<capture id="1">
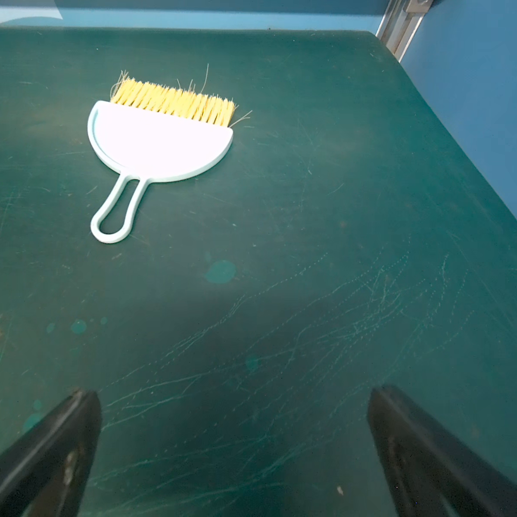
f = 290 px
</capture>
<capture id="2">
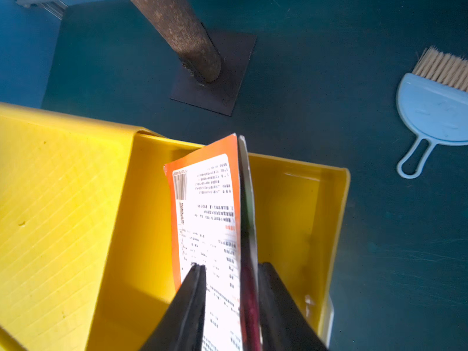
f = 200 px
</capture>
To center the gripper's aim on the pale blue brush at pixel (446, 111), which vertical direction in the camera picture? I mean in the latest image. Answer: up
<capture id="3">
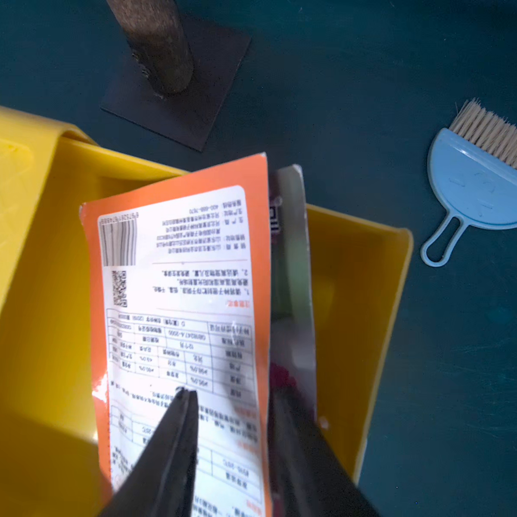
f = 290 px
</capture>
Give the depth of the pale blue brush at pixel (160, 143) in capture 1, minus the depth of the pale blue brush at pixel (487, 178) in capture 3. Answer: -5.2 centimetres
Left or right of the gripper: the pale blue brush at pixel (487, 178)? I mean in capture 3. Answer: right
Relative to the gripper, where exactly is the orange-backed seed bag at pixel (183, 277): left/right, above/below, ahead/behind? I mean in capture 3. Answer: 2.4 centimetres left, 2.4 centimetres up, 4.0 centimetres forward
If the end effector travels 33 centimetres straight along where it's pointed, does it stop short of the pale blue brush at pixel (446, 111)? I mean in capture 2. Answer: no
